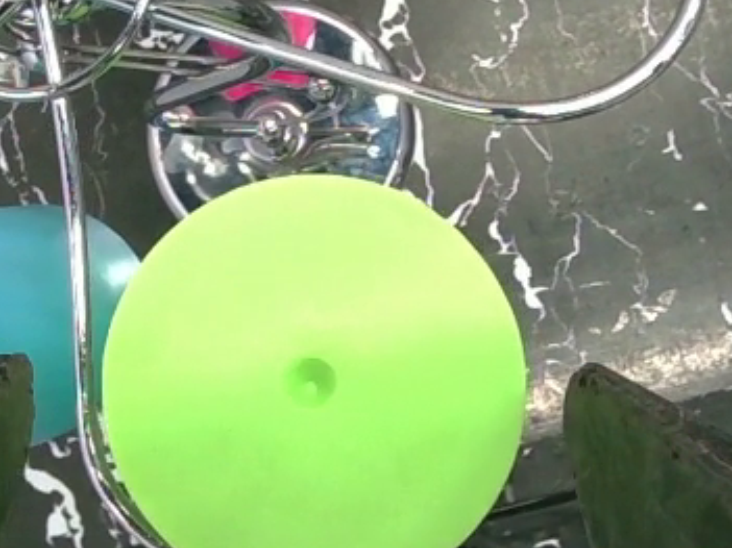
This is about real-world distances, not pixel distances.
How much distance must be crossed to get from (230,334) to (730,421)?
15.80 inches

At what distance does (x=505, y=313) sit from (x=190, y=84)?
0.356 metres

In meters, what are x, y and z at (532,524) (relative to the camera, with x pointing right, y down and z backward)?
(0.091, 0.137, -0.501)

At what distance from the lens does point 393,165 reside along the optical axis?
479mm

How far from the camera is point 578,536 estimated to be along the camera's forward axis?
499 millimetres

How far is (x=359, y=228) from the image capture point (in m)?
0.162

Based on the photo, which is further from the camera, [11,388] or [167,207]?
[167,207]

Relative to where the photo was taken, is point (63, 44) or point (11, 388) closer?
point (11, 388)

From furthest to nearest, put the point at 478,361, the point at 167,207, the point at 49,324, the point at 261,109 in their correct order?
the point at 167,207 > the point at 261,109 > the point at 49,324 > the point at 478,361

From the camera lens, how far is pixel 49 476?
51.6cm

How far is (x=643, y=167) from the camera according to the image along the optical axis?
48.5 cm

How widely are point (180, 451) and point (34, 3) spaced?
95mm

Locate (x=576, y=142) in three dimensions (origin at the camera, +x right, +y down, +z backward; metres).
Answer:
(0.111, -0.070, -0.486)

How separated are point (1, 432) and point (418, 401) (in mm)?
70

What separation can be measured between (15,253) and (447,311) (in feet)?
0.490

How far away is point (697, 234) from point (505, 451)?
14.26 inches

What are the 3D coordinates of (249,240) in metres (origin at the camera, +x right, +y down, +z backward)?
(-0.021, -0.006, -0.161)

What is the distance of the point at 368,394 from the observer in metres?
0.162

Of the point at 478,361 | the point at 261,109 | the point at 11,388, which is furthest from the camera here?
the point at 261,109

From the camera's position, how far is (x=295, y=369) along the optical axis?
0.164m

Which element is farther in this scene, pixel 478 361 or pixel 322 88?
pixel 322 88

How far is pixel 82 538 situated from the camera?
517 mm

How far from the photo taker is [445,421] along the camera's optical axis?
159 millimetres
